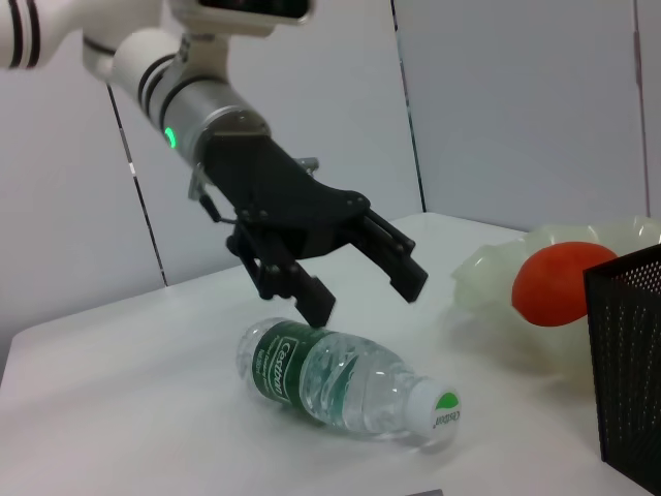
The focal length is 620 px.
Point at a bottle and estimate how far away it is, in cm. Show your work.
Position in the image: (341, 376)
Edge pixels: (334, 429), (363, 338)
Span in pixels = √((363 - 334)² + (429 - 338)²) = 96 px
Actual span ≈ 6.1 cm
Depth = focal length · actual span / span in pixels = 620 · 6.1 / 96 = 39.4 cm
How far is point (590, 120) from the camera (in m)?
0.635
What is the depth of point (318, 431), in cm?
42.0
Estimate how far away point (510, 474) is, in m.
0.341
